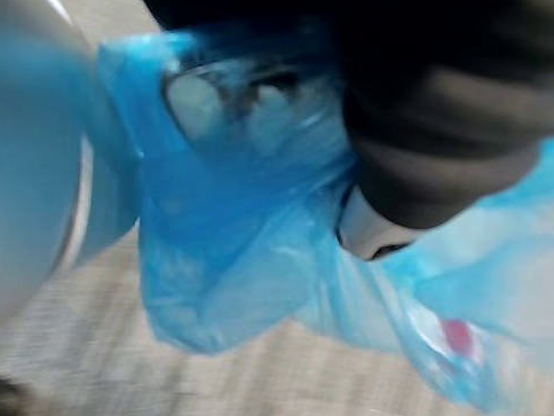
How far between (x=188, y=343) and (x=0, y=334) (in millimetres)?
506

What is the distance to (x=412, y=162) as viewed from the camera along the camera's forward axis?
0.199 feet

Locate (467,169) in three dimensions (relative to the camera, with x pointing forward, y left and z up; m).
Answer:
(0.059, -0.034, 0.007)

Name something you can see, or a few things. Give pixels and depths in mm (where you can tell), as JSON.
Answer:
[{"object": "dark cover", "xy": [459, 117], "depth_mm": 51}, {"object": "blue film", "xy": [242, 234]}]

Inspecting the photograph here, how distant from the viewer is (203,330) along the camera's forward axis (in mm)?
131

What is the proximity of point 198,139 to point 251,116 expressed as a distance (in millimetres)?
18

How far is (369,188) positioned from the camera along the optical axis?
0.074 m

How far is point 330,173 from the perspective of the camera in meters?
0.097

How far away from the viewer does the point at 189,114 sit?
99 mm

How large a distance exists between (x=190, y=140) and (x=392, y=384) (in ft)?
2.680

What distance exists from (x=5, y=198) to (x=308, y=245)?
134mm

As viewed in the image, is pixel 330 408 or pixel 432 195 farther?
pixel 330 408

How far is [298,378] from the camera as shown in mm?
656

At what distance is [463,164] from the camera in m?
0.058

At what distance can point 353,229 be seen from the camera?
9.2cm

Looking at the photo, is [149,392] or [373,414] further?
[373,414]

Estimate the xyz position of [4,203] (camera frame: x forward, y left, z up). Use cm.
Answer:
(16.1, 11.4, 0.2)

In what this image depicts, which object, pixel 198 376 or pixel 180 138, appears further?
pixel 198 376
